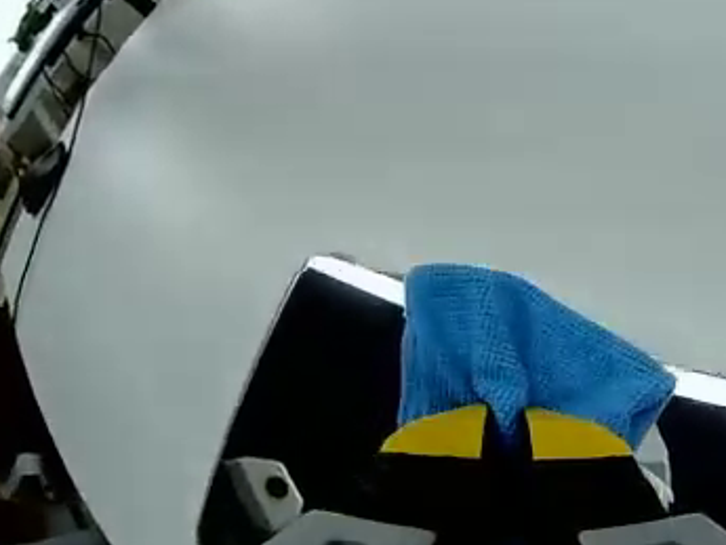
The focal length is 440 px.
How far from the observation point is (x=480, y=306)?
0.418ft

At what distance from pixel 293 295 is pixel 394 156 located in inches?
3.03

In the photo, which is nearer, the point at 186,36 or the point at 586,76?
the point at 586,76

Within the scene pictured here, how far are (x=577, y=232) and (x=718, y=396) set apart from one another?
7.8 cm

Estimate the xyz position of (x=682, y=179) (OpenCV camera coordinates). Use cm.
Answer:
(11.8, -3.3, 13.1)

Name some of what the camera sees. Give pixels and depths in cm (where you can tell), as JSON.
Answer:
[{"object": "cleaning cloth", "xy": [520, 352], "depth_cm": 11.7}, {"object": "worktop", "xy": [626, 57], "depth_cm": 16.0}, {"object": "mirror", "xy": [331, 373]}]

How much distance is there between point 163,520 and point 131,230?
190mm

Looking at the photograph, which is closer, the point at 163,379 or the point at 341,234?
the point at 341,234

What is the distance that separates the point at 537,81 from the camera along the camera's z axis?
0.177 meters

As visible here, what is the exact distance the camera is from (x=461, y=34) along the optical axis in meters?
0.211

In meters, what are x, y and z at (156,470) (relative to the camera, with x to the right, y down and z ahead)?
(-0.116, 0.106, 0.202)

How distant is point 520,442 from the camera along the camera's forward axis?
95mm

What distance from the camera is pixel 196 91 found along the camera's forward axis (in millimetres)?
321

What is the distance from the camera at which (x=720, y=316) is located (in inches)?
4.33

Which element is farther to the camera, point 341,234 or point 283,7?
point 283,7

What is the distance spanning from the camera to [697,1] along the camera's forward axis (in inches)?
5.91

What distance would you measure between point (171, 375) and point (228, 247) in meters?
0.075

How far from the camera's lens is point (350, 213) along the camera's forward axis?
0.197 m
